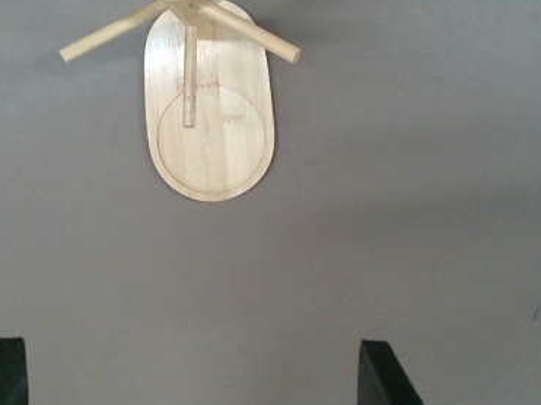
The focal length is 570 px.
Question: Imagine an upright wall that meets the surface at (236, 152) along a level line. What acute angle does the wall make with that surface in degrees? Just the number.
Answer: 89

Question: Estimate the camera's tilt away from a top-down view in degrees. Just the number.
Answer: 12

